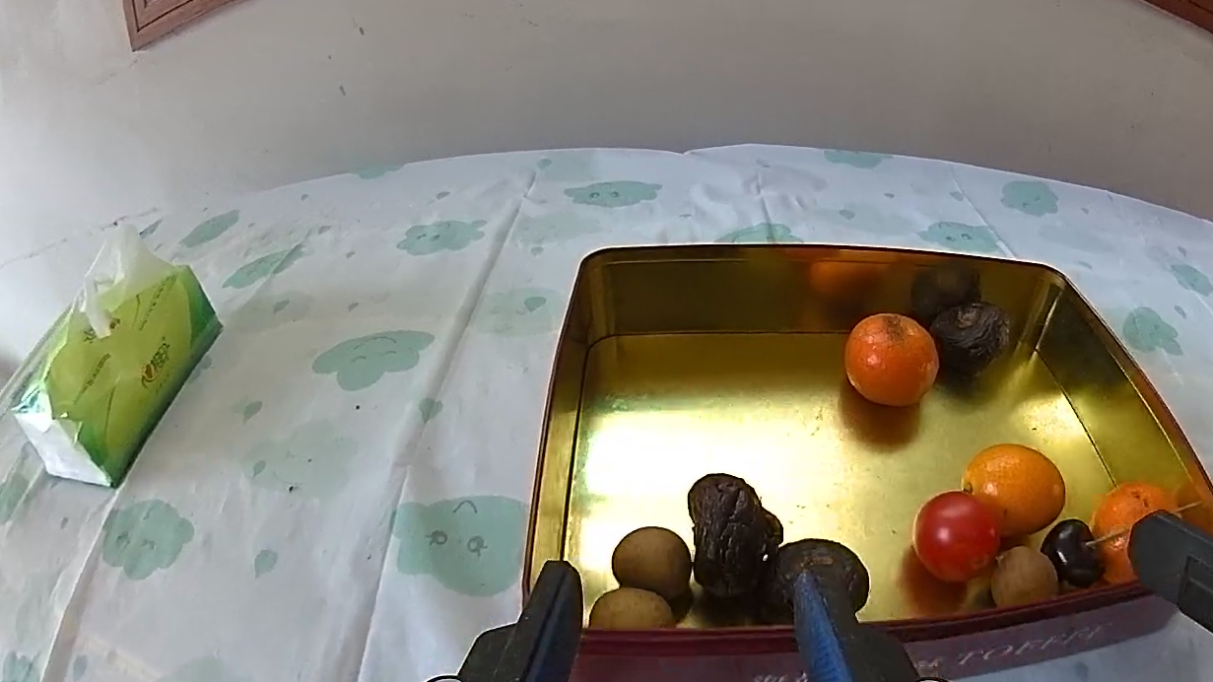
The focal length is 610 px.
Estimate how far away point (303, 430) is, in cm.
24.7
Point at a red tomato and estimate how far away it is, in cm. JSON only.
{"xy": [953, 533], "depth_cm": 18.4}
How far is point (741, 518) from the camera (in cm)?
17.5
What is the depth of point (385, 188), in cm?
43.0
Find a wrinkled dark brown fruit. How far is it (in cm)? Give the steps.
Pixel: (733, 528)
Edges: (731, 475), (741, 595)
Size in pixels = sqrt((741 - 731)^2 + (595 - 475)^2) = 120 px
True size ≈ 3.7 cm
Depth = focal length * true size / size in pixels = 610 * 3.7 / 120 = 18.8 cm
